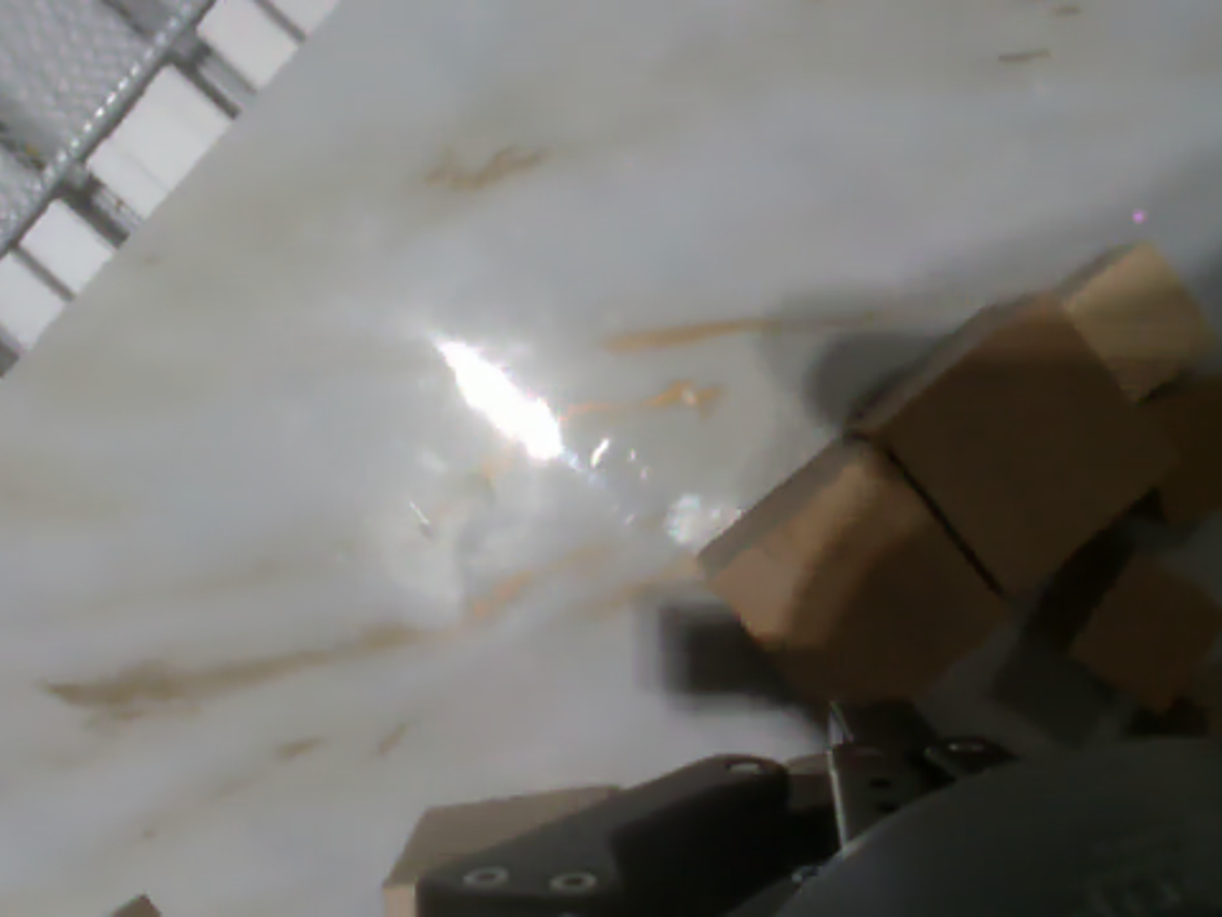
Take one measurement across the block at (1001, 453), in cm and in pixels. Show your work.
Physical size ~ 4.8 cm
Edge pixels: (937, 508), (1104, 366)
Size in pixels = sqrt((1104 - 937)**2 + (508 - 366)**2) = 219 px
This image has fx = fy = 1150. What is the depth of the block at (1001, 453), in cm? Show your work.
Depth = focal length * physical size / size in pixels = 1150 * 4.8 / 219 = 25.2 cm
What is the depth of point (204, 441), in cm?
30.1
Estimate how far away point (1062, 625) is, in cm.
29.0
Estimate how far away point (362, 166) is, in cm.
29.8
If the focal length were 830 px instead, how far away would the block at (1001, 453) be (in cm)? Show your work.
Depth = focal length * physical size / size in pixels = 830 * 4.8 / 219 = 18.2 cm
